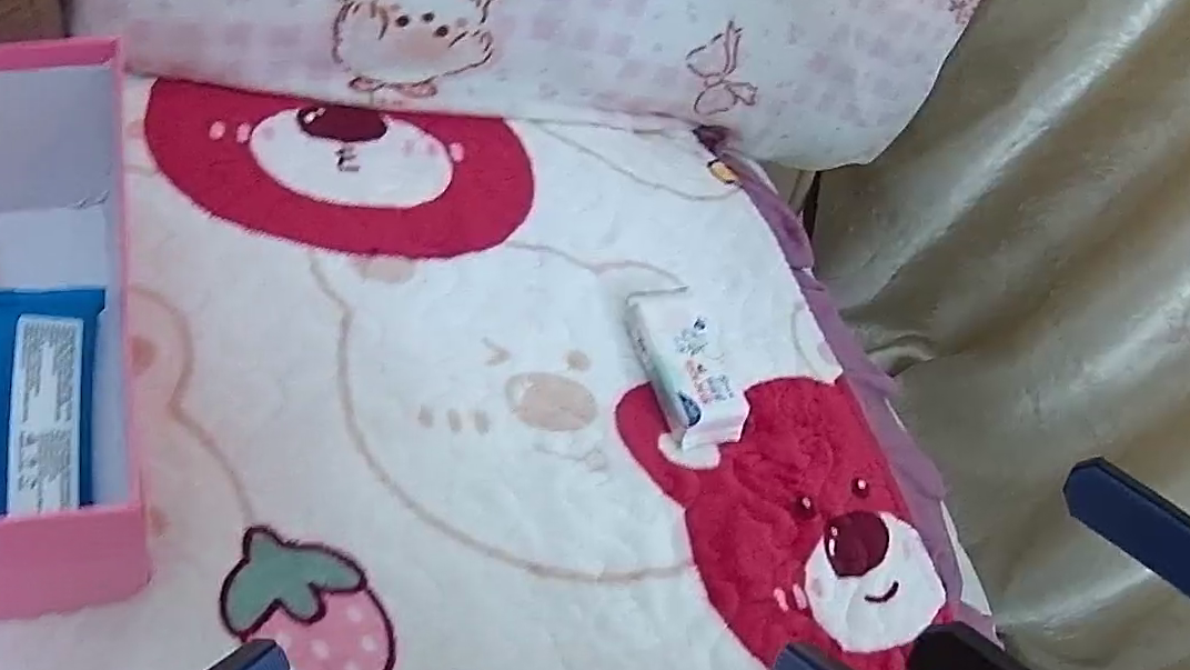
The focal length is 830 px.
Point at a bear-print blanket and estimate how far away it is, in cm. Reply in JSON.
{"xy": [475, 461], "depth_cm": 37.9}
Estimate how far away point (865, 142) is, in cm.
60.6
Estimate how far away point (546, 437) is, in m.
0.399
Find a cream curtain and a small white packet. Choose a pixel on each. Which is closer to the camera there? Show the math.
Cream curtain: pixel (1186, 217), depth: about 49.8 cm
Small white packet: pixel (692, 372), depth: about 42.7 cm
Compare the depths: 42.7 < 49.8
Closer to the camera: small white packet
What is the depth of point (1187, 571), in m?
0.163
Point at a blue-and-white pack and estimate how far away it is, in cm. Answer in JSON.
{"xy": [9, 406], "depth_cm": 28.6}
